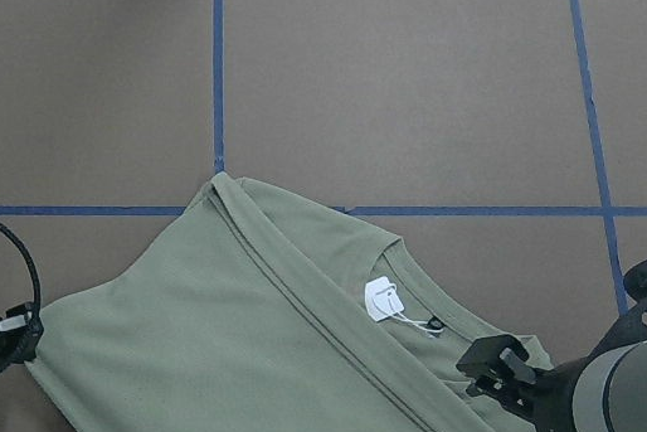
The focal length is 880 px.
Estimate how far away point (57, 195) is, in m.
0.902
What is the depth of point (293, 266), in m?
0.866
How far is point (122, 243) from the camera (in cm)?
88.8
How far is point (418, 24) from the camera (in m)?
0.983
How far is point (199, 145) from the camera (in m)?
0.929
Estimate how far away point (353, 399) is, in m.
0.823
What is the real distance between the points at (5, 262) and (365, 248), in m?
0.361
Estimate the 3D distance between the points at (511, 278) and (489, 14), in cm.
32.2
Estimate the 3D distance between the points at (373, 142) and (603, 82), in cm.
26.7
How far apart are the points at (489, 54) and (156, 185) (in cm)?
39.9
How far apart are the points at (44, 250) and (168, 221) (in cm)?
12.8
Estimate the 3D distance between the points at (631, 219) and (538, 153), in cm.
11.7
